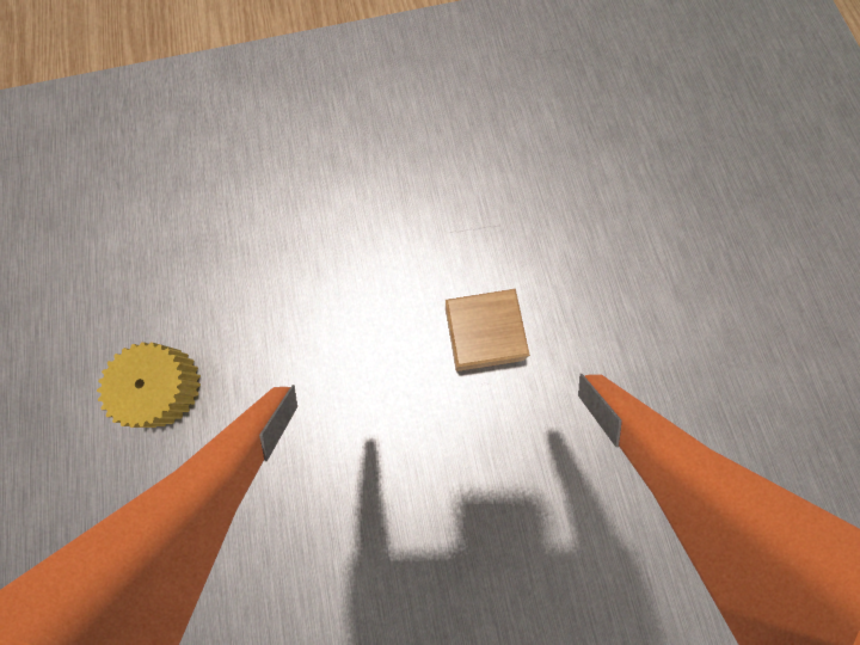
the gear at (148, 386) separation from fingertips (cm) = 19.0
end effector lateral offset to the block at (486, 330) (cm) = right: 3.1
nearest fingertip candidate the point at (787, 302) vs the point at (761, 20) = point at (787, 302)
